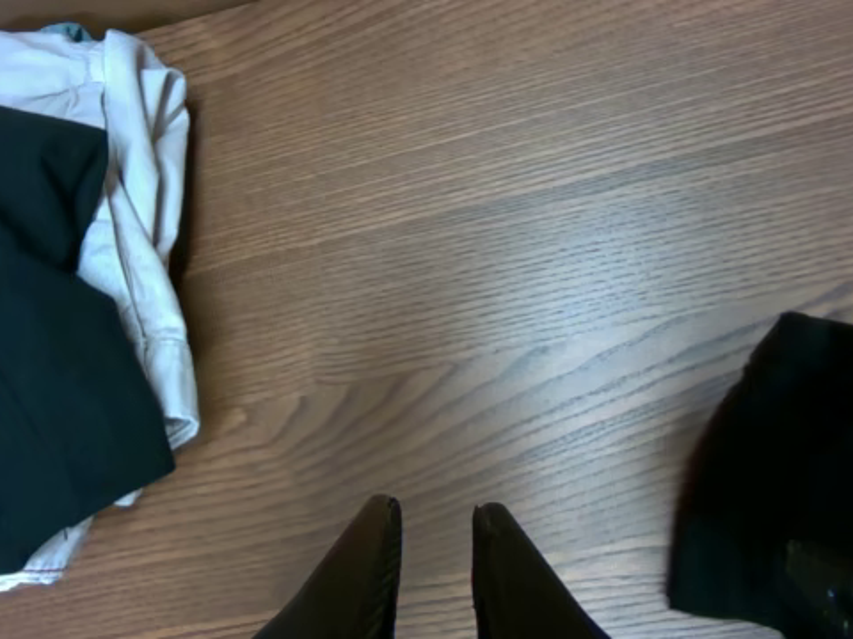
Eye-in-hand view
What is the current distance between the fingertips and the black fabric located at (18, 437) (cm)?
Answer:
Close to 21.9 cm.
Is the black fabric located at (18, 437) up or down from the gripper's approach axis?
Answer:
It's down.
